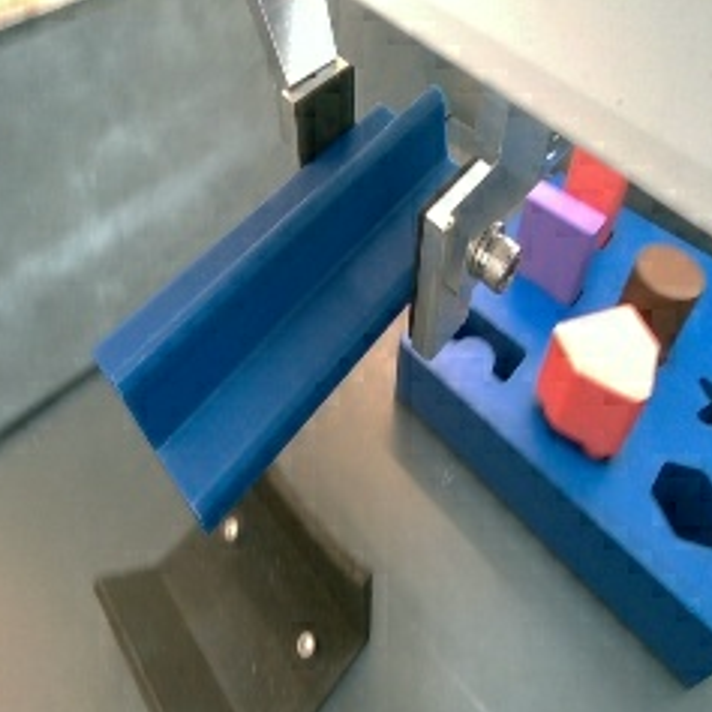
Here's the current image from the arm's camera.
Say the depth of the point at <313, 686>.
10.3 inches.
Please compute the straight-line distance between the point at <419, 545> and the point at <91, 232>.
12.8 inches.
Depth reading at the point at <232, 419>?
4.2 inches.
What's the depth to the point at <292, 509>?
10.4 inches.
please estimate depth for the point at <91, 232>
15.3 inches.
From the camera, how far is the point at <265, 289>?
4.4 inches.
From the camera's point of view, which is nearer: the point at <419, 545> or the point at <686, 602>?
The point at <686, 602>.
